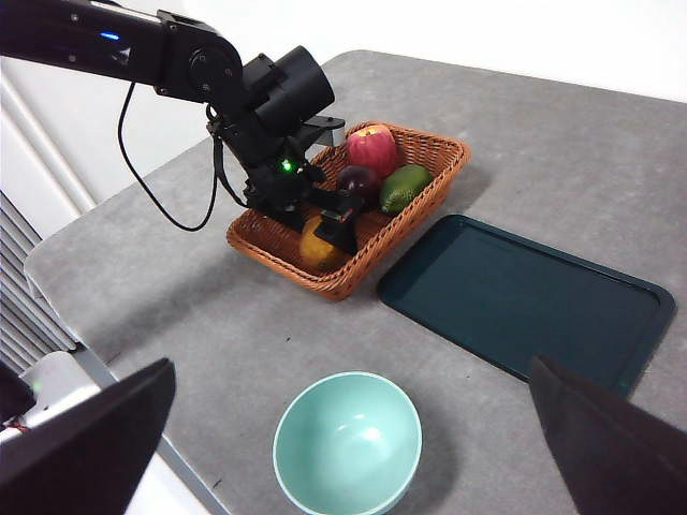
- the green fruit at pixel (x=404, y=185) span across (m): 0.043
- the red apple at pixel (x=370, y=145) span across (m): 0.066
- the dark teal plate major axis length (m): 0.269
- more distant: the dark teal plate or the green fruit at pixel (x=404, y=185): green fruit
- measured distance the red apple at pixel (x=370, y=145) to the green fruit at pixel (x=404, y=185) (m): 0.088
